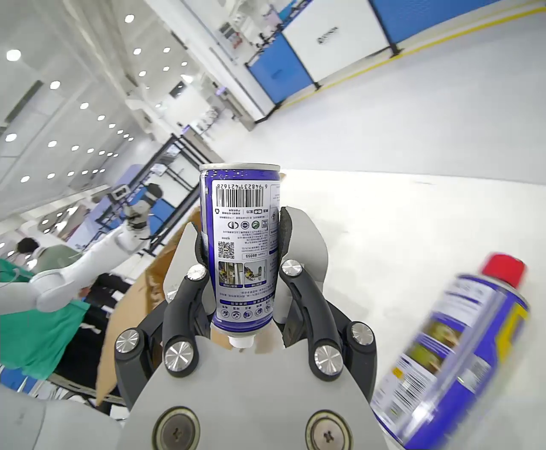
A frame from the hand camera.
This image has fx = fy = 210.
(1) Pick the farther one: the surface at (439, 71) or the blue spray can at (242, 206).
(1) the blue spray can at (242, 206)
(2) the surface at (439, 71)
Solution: 2
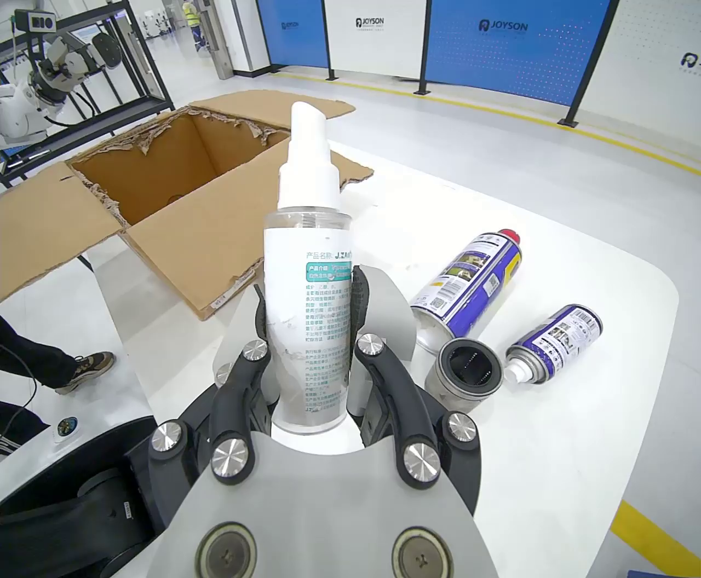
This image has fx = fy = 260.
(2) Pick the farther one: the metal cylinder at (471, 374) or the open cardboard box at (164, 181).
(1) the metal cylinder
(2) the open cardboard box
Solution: 2
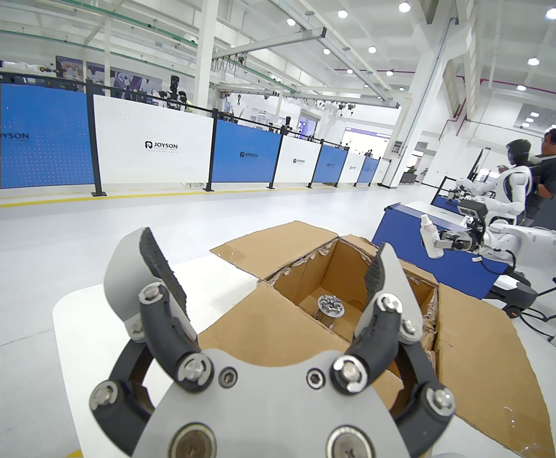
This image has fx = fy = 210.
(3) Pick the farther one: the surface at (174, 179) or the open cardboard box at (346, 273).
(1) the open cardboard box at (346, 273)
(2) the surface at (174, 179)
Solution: 2
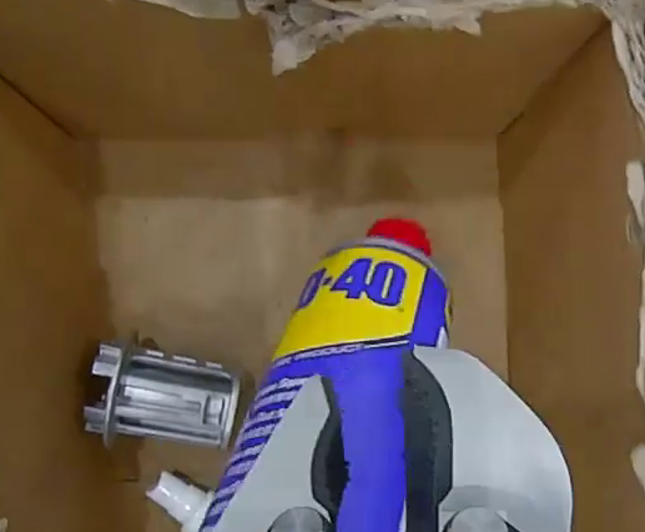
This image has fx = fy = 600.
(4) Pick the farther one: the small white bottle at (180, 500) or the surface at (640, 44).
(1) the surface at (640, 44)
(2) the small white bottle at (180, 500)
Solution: 2
